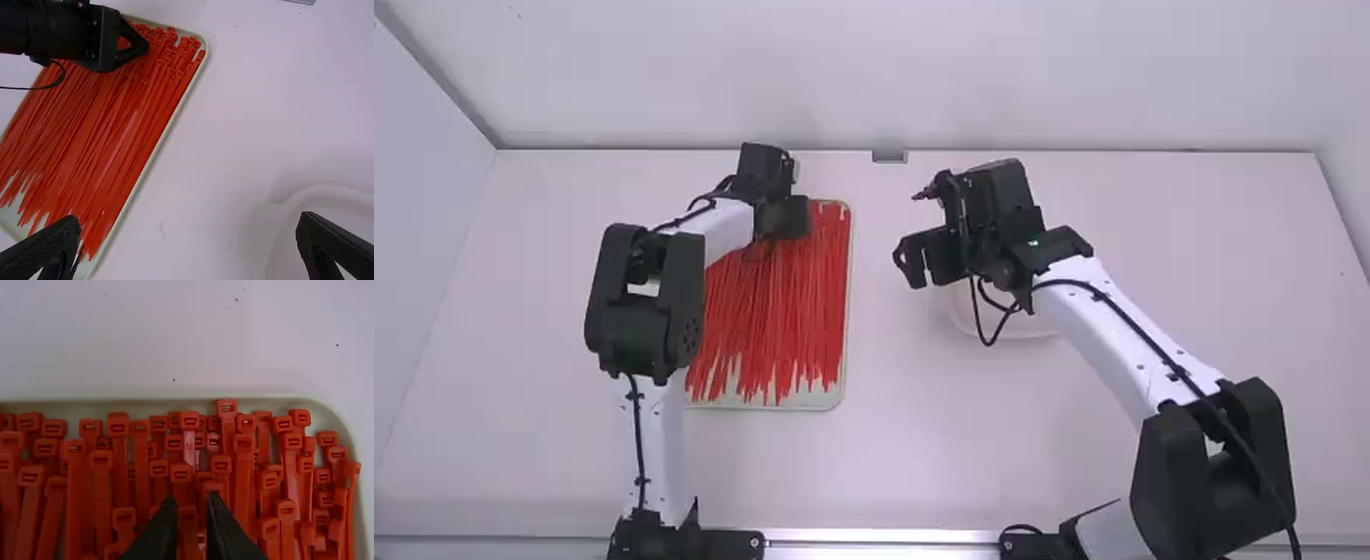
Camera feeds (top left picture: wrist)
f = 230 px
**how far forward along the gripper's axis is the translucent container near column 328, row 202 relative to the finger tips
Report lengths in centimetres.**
10.6 centimetres

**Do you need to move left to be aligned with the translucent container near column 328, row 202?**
no

